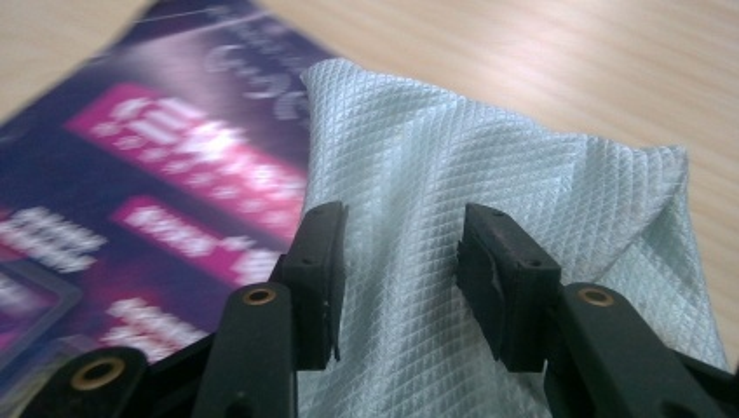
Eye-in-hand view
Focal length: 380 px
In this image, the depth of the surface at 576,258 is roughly 10 cm.
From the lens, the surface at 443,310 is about 9 cm away.
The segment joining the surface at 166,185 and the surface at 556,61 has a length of 17 cm.
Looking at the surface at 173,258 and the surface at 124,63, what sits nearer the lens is the surface at 173,258.
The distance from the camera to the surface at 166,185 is 12 cm.
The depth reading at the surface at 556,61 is 17 cm.
